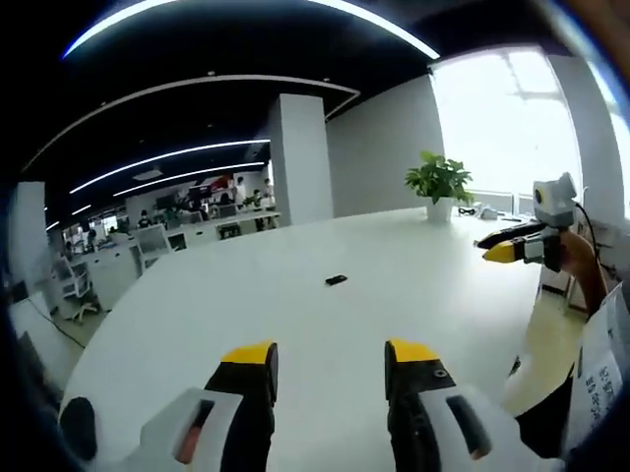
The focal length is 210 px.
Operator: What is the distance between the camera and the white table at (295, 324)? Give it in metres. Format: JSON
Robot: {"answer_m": 0.290}
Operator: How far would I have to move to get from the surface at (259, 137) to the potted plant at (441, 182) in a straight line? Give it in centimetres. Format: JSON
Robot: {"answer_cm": 456.0}
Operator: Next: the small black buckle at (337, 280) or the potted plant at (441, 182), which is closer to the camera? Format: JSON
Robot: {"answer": "small black buckle"}
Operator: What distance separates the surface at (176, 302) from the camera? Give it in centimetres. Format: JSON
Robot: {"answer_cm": 36.8}
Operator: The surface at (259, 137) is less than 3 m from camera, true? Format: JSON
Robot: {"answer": false}
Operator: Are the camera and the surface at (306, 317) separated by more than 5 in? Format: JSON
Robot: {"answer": true}
